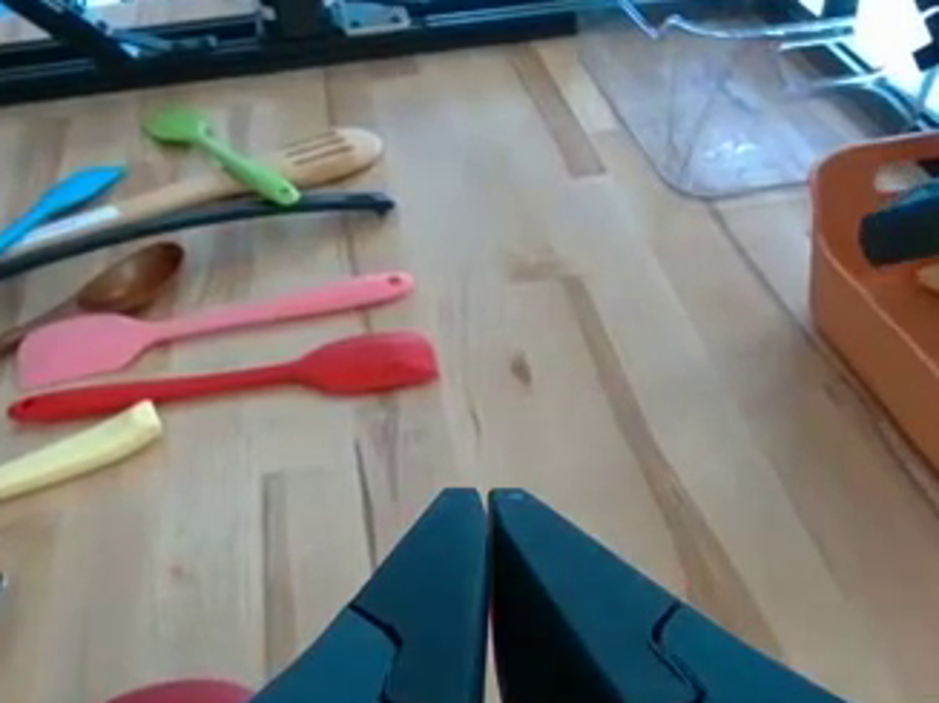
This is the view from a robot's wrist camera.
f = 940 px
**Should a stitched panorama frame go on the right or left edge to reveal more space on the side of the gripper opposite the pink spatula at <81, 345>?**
Right

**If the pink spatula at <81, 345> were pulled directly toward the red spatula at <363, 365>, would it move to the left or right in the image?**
Right

